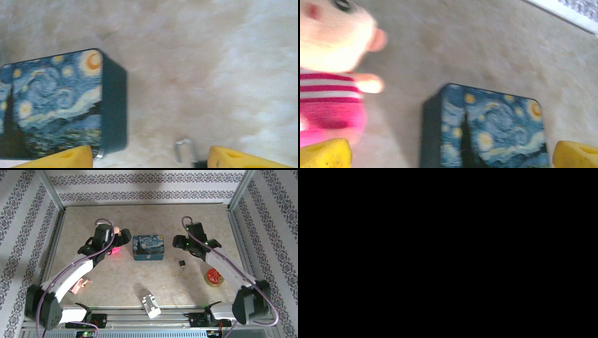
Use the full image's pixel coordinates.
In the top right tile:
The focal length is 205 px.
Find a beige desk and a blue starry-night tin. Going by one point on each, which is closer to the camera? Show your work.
Beige desk: at (459, 37), depth ≈ 39.3 cm
Blue starry-night tin: at (490, 146), depth ≈ 25.1 cm
Depths: 25.1 < 39.3
Closer to the camera: blue starry-night tin
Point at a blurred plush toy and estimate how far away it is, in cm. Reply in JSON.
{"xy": [324, 53], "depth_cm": 19.6}
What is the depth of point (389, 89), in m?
0.29
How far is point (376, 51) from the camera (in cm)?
30.5
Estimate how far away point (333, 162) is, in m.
0.08
